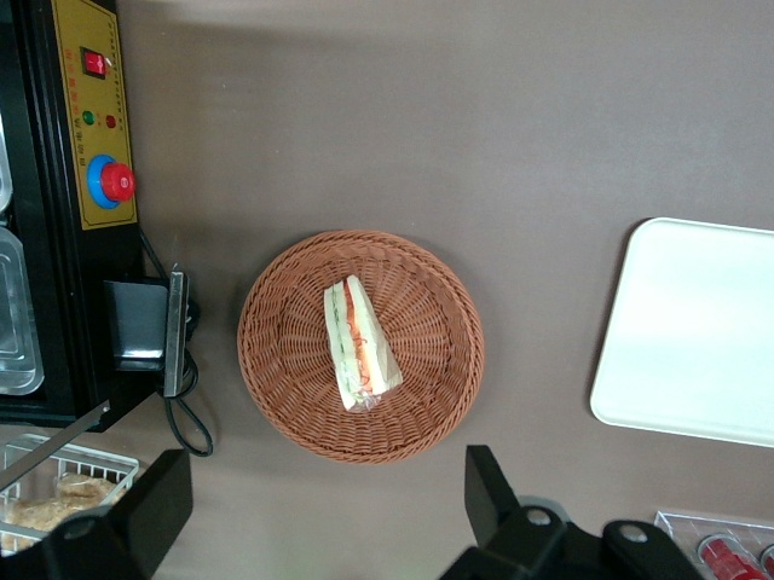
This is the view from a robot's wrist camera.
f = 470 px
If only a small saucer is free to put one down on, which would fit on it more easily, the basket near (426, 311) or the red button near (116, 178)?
The red button.

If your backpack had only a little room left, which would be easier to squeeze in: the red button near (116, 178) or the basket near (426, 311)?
The red button.

